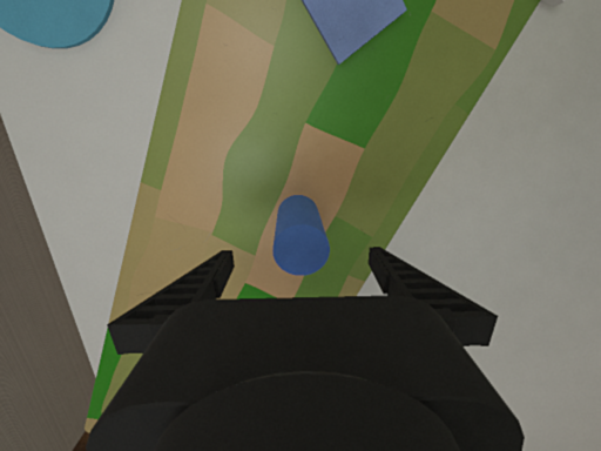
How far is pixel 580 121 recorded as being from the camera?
21.1 cm

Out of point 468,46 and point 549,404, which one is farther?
point 549,404

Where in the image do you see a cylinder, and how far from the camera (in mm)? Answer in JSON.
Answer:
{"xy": [299, 236], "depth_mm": 162}

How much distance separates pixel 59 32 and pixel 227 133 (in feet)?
0.398

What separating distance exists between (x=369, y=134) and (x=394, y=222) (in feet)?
0.270

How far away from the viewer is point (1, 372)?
0.459m

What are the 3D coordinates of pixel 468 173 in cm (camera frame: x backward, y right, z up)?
(-22.3, 14.5, 4.5)

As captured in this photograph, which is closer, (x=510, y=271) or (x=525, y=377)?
(x=510, y=271)

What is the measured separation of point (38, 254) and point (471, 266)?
74.7cm

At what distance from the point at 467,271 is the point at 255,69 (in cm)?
26.7

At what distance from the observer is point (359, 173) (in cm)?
21.9

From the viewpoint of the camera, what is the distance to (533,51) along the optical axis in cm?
19.1

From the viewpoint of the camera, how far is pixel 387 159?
0.707 feet

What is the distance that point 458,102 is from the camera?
20.1cm

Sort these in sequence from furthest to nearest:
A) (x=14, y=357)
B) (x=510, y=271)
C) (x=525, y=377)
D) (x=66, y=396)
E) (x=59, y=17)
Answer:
(x=66, y=396)
(x=14, y=357)
(x=525, y=377)
(x=510, y=271)
(x=59, y=17)

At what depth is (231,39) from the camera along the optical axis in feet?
0.592

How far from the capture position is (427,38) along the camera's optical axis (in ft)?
0.606

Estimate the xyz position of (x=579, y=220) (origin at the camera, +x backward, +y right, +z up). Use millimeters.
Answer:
(-244, 263, 5)
